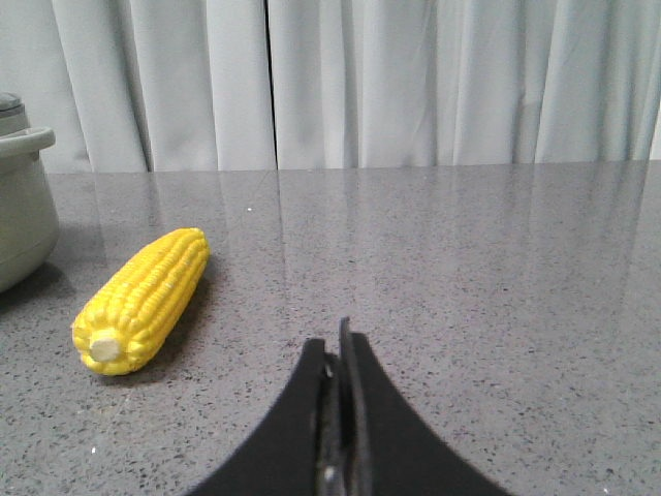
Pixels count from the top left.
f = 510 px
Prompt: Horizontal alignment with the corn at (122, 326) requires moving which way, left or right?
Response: Going by the photo, left.

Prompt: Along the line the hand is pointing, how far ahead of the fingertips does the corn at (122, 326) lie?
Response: Estimated 14.2 cm.

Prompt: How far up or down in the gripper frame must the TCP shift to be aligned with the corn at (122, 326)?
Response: Move the gripper 7.1 cm down.

